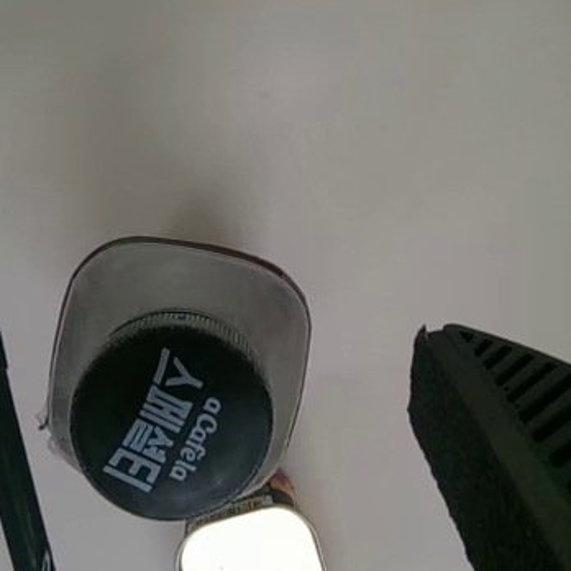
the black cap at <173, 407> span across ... 38 millimeters.
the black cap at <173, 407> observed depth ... 122 millimeters.
